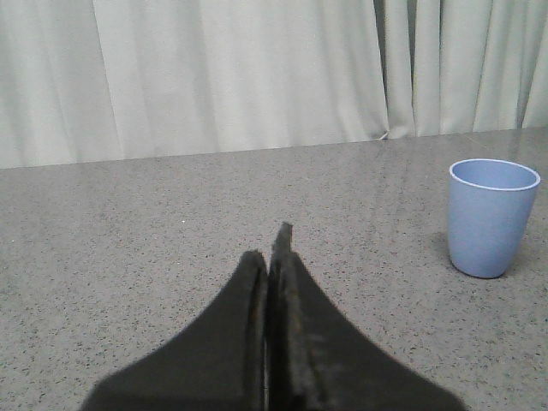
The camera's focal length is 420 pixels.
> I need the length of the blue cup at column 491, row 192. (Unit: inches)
Approximately 4.8 in.
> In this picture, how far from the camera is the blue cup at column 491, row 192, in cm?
38.0 cm, roughly.
